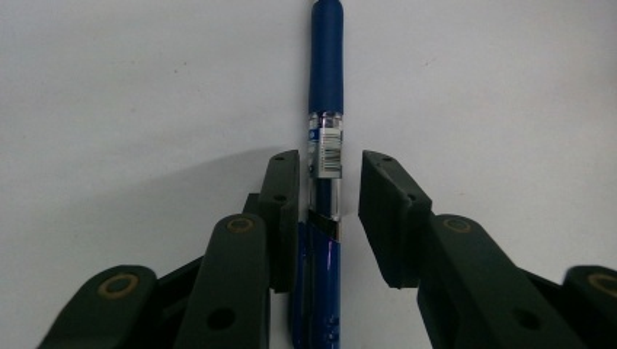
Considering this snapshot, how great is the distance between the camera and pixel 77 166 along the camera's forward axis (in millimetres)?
97

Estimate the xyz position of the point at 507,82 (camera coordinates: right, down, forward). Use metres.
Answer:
(0.085, -0.040, 0.134)

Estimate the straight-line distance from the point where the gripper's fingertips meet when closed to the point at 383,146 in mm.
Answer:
24

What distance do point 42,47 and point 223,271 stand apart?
9.5cm

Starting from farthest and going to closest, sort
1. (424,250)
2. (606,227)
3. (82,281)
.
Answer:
1. (606,227)
2. (82,281)
3. (424,250)

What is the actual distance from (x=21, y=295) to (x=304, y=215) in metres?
0.088

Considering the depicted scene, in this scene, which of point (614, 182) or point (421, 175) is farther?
point (614, 182)

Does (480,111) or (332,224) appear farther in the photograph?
(480,111)

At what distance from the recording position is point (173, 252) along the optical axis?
102 mm

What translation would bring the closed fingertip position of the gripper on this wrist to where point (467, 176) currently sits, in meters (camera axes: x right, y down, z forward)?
(0.055, -0.001, 0.016)

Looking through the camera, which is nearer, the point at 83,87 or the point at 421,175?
the point at 83,87

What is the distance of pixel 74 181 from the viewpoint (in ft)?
0.316

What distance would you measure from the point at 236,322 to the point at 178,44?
93mm

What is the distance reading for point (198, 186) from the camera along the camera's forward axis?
10.4 centimetres

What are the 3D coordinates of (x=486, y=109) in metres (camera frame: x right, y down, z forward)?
(0.074, -0.027, 0.131)

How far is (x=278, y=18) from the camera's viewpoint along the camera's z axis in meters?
0.112

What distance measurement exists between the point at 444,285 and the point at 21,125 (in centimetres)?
12.2

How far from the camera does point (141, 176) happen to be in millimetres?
101

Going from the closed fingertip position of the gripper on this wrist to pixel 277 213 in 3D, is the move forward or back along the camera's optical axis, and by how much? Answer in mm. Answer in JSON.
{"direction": "back", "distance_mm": 39}

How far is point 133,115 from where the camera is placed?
0.101 metres

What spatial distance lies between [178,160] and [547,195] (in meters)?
0.152

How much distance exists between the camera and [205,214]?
10.5 cm

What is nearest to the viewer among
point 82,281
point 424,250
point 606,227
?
point 424,250

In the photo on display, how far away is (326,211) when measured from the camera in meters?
0.104

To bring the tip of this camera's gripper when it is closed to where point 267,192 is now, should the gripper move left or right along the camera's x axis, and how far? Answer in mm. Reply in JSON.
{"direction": "left", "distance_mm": 20}

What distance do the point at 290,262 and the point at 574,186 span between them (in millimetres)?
141

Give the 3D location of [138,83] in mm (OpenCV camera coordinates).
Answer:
(-55, -29, 101)
